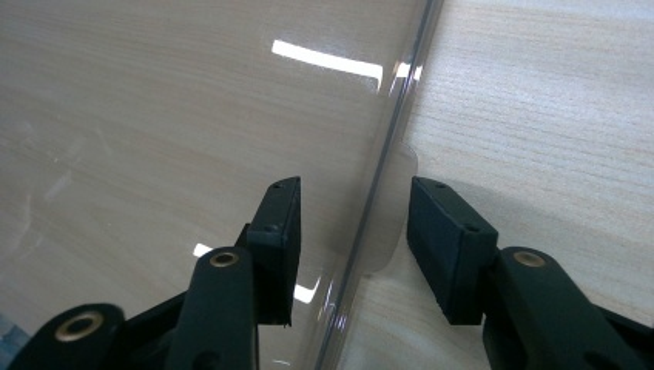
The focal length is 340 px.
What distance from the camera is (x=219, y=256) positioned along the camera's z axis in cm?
6.8

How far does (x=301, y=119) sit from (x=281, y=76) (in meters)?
0.022

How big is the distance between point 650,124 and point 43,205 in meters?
0.249

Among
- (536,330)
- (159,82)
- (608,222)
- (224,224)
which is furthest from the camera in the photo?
(159,82)

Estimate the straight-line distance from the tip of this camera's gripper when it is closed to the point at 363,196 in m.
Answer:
0.008

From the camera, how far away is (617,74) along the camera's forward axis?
10.0 cm

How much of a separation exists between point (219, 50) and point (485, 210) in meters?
0.127

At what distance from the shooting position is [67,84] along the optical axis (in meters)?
0.179

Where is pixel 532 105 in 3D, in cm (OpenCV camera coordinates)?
(6.6, -2.5, 10.6)

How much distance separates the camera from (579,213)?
3.83 inches

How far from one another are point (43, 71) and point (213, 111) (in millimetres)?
121

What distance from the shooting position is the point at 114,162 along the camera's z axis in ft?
0.520

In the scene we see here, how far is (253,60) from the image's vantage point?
14.3 centimetres

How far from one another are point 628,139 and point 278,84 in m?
0.118

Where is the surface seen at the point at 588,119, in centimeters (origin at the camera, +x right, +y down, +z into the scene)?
(7.9, -2.0, 10.0)

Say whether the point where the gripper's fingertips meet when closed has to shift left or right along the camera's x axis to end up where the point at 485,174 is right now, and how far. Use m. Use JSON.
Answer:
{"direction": "right", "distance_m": 0.042}

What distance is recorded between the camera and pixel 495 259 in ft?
0.232

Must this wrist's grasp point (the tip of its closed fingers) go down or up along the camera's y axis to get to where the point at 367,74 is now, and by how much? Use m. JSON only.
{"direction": "up", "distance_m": 0.048}

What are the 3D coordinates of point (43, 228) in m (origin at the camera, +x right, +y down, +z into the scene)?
(-0.141, 0.022, 0.166)

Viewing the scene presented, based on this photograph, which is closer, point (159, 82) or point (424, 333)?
point (424, 333)

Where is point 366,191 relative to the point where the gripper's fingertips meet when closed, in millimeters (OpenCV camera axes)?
(5, -4, 6)

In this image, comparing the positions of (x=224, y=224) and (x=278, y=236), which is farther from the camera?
(x=224, y=224)

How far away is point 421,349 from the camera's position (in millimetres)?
104

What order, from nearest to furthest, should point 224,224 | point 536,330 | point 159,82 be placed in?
point 536,330 < point 224,224 < point 159,82

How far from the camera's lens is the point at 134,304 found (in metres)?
0.141

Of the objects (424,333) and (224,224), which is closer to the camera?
(424,333)

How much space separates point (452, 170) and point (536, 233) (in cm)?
3.1
